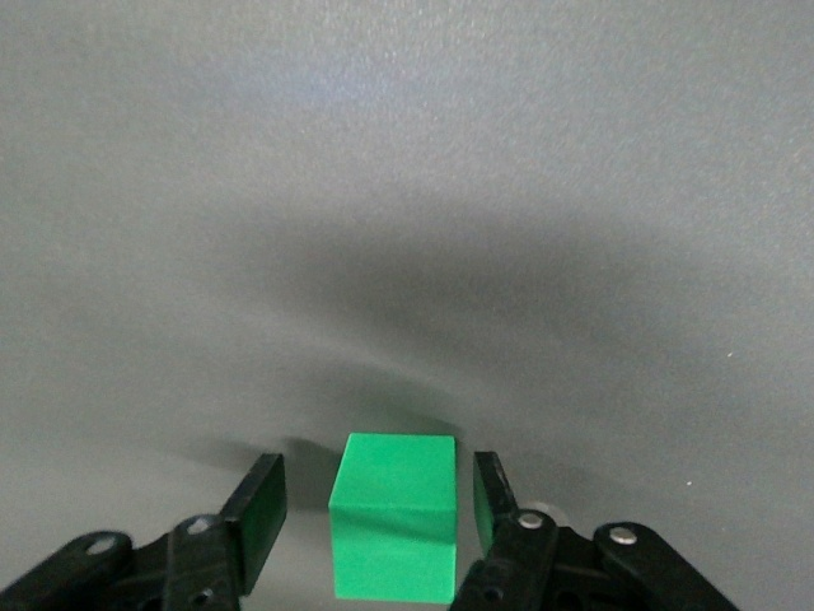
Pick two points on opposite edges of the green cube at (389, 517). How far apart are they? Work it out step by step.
Physical size ≈ 3.4 cm
Edge pixels: (329, 516), (456, 519)
Size in the image = sqrt((456 - 329)^2 + (519 - 516)^2) = 127 px
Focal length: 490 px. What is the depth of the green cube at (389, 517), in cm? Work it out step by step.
Depth = focal length * physical size / size in the image = 490 * 3.4 / 127 = 13.1 cm
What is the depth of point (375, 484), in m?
0.137
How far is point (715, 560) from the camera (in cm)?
16.4
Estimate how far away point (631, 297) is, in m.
0.137
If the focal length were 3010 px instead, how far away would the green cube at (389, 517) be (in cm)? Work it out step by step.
Depth = focal length * physical size / size in the image = 3010 * 3.4 / 127 = 80.6 cm
